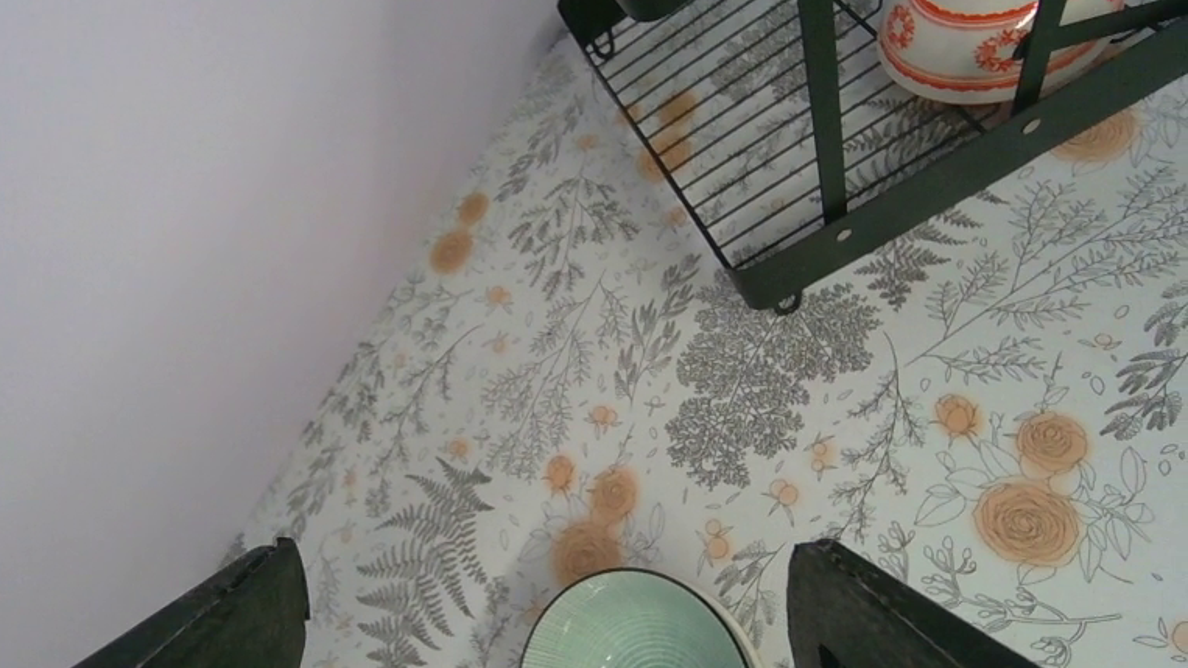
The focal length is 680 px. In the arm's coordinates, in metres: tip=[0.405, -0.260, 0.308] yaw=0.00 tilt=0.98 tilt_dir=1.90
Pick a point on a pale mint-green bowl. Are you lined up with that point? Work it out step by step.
Pale mint-green bowl: at (636, 642)
Spot straight below the gripper: (811, 645)
Error right in the picture ≈ -0.077 m
Error up in the picture ≈ 0.003 m
Picture right, in the arm's axes = (cos(yaw), sin(yaw)) = (cos(0.00), sin(0.00)) = (1.000, 0.000)
Picture up, in the arm's axes = (-sin(yaw), cos(yaw)) = (0.000, 1.000)
Move = error right · picture right + error up · picture up = -0.077 · (1.000, 0.000) + 0.003 · (0.000, 1.000) = (-0.077, 0.003) m
New position = tip + move = (0.405, -0.260) + (-0.077, 0.003) = (0.328, -0.257) m
Length of the move = √((-0.077)² + 0.003²) = 0.077 m
Lined up (within 0.02 m)? 0.077 ≥ 0.02, so no
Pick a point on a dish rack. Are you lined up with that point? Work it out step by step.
Dish rack: at (874, 150)
Spot straight below the gripper: (811, 645)
Error right in the picture ≈ 0.088 m
Error up in the picture ≈ 0.273 m
Picture right, in the arm's axes = (cos(yaw), sin(yaw)) = (cos(0.00), sin(0.00)) = (1.000, 0.000)
Picture up, in the arm's axes = (-sin(yaw), cos(yaw)) = (0.000, 1.000)
Move = error right · picture right + error up · picture up = 0.088 · (1.000, 0.000) + 0.273 · (0.000, 1.000) = (0.088, 0.273) m
New position = tip + move = (0.405, -0.260) + (0.088, 0.273) = (0.493, 0.013) m
Length of the move = √(0.088² + 0.273²) = 0.287 m
Lined up (within 0.02 m)? 0.287 ≥ 0.02, so no
